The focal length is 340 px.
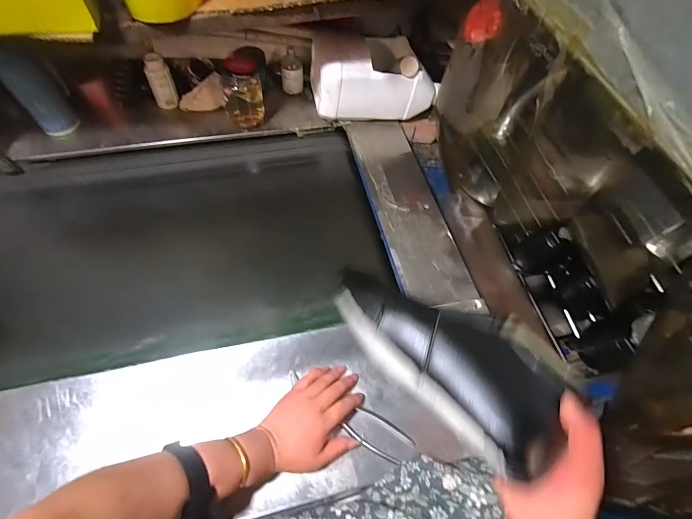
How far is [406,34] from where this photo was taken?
0.85 m

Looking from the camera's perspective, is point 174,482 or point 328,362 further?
point 328,362

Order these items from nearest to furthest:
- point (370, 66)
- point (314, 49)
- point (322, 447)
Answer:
1. point (322, 447)
2. point (370, 66)
3. point (314, 49)

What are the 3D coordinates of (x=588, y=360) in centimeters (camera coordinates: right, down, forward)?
(47.4, 19.7, 66.9)

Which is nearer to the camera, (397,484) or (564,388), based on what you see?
(564,388)

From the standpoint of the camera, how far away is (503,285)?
69.5 cm

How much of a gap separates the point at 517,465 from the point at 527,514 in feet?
0.15

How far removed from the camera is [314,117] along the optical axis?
32.49 inches

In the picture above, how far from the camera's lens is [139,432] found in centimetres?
50.5

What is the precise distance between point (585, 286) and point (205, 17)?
79.8 centimetres

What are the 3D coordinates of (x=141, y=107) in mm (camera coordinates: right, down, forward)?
(-491, -364, 811)

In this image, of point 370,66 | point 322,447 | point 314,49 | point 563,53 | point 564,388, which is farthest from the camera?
point 314,49

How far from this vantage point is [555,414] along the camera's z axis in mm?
300

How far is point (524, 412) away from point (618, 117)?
38.2 cm

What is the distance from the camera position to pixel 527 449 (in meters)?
0.29

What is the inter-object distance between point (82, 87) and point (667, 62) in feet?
3.34

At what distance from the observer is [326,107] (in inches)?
29.88

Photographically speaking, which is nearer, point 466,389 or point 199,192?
point 466,389

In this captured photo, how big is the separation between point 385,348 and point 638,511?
2.157 ft

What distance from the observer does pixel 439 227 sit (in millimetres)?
680

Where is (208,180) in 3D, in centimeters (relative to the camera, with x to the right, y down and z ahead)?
(-32.8, -18.9, 80.6)

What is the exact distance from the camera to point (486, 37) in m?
0.62

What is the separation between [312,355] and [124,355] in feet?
1.00
